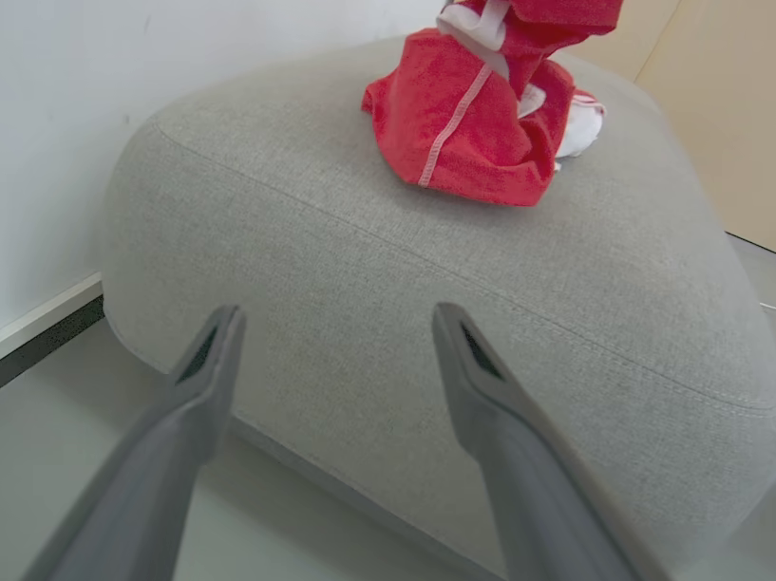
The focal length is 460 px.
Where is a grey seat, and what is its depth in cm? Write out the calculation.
Position in the image: (265, 218)
Opposite edges: (102, 271), (772, 339)
Span in pixels = sqrt((772 - 102)^2 + (339 - 271)^2) = 673 px
Physical span: about 53.0 cm
Depth = focal length * physical span / span in pixels = 460 * 53.0 / 673 = 36.2 cm
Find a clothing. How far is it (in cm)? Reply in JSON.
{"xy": [467, 106], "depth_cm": 30.2}
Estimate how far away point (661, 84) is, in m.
1.230
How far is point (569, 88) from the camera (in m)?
0.341
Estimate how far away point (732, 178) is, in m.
1.263
